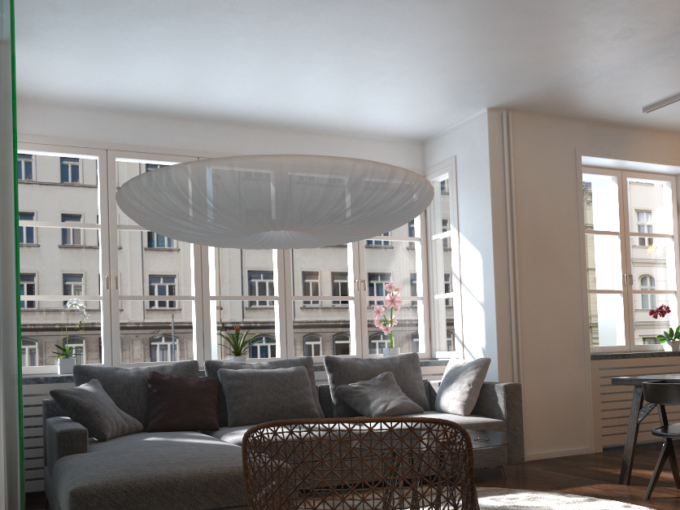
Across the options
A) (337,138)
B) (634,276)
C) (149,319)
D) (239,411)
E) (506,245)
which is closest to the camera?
(239,411)

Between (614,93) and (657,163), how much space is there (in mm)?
1288

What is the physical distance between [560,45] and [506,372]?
2398 mm

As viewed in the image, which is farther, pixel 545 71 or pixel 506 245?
pixel 506 245

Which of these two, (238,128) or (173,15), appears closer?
(173,15)

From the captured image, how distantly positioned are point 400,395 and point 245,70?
2490 mm

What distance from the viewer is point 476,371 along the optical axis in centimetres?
503

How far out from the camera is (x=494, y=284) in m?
5.64

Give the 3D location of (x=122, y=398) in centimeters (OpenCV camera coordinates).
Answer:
(-140, 92, 454)

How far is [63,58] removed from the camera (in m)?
4.62

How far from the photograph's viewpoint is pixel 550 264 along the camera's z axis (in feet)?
19.4

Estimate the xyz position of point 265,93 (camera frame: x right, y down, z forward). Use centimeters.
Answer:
(-54, -116, 533)

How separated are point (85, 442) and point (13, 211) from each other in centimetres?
230

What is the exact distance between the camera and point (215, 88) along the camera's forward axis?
205 inches

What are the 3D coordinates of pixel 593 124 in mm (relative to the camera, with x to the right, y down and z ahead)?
(2158, -1098, 6292)

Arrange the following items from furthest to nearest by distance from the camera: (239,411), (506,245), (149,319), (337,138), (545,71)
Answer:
1. (149,319)
2. (337,138)
3. (506,245)
4. (545,71)
5. (239,411)

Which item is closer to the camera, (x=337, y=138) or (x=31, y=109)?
(x=31, y=109)

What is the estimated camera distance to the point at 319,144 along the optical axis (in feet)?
20.4

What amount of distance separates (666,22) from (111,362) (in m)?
4.29

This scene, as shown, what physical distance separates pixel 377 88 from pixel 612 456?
11.1ft

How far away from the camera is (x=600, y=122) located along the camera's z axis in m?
6.30

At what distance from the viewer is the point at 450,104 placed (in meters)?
5.71

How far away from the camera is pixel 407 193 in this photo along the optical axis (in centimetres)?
307
